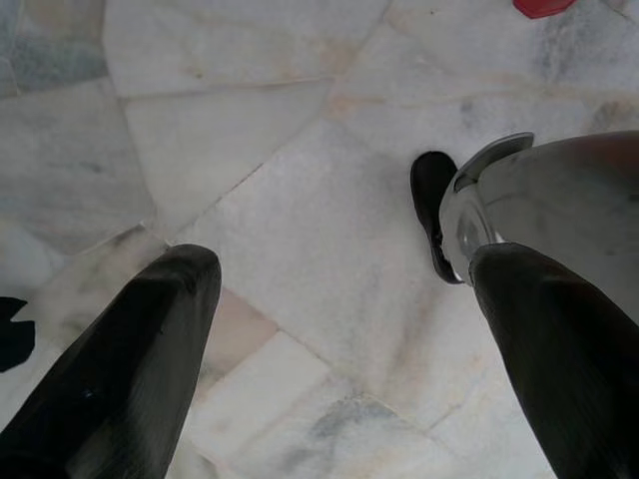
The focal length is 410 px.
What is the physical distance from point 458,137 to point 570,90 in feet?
0.511

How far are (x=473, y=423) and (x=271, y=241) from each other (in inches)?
16.94

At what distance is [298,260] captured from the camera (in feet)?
2.069

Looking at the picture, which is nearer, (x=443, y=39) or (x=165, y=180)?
(x=443, y=39)

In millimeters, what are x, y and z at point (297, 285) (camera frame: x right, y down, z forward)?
(-41, 71, 638)

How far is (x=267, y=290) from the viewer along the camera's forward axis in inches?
25.45

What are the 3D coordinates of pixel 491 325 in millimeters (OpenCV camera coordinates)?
(39, 20, 94)

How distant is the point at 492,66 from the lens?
0.550 m

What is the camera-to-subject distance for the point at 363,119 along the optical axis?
581 millimetres

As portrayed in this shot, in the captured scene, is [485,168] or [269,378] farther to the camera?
[269,378]

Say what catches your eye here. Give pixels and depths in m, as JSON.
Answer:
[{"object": "marble floor", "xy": [250, 149], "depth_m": 0.606}]

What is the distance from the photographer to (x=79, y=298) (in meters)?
0.700

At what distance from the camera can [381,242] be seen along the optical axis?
61.0 centimetres

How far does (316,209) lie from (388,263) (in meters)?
0.137

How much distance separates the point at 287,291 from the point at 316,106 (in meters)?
0.284

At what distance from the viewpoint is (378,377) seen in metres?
0.650

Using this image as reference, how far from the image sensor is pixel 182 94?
60.1 cm

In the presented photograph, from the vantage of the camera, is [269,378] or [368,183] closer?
[368,183]
